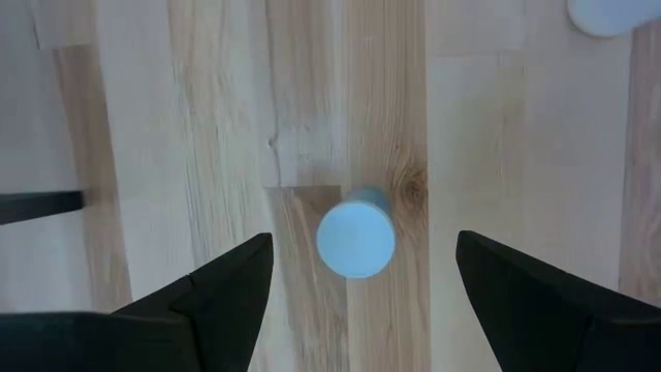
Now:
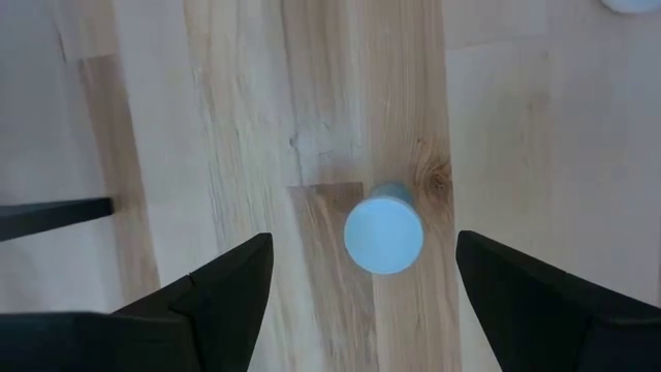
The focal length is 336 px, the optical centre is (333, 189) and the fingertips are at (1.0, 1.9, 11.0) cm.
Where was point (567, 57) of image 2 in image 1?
[542, 73]
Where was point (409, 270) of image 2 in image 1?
[381, 274]
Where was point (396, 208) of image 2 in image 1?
[371, 212]
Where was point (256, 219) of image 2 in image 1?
[233, 219]
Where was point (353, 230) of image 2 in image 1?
[328, 234]
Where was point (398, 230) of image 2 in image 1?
[372, 235]
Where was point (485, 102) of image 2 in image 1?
[463, 112]
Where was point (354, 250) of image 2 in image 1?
[327, 253]
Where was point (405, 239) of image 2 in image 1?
[378, 243]
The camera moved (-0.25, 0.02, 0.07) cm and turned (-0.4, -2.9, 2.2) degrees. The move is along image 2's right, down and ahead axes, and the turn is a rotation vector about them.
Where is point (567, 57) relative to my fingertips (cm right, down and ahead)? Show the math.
Match in image 1: (542, 73)
Lens distortion: small
Without the rotation = (542, 73) rotated by (0.4, 2.9, -2.2) degrees = (562, 58)
Parallax in x = 562 - 567 = -5 px, too small to triangulate
Depth: about 14.6 cm
Right of the camera = (x - centre x) * depth / focal length = (567 - 333) * 14.6 / 336 = 10.2 cm
Down from the camera = (y - centre y) * depth / focal length = (57 - 189) * 14.6 / 336 = -5.7 cm
From the fingertips = (right, down, depth) - fingertips = (10.2, -5.7, 14.6) - (1.0, 1.9, 11.0) = (9.2, -7.6, 3.6) cm
Would closing now pinch that exact spot? no
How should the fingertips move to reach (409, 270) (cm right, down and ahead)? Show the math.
Match in image 1: (381, 274)
Lens distortion: small
Without the rotation = (381, 274) rotated by (0.4, 2.9, -2.2) degrees = (402, 270)
Parallax in x = 402 - 409 = -7 px, too small to triangulate
Depth: about 17.5 cm
Right of the camera = (x - centre x) * depth / focal length = (409 - 333) * 17.5 / 336 = 4.0 cm
Down from the camera = (y - centre y) * depth / focal length = (270 - 189) * 17.5 / 336 = 4.2 cm
From the fingertips = (right, down, depth) - fingertips = (4.0, 4.2, 17.5) - (1.0, 1.9, 11.0) = (3.0, 2.3, 6.5) cm
Would closing now pinch that exact spot? no
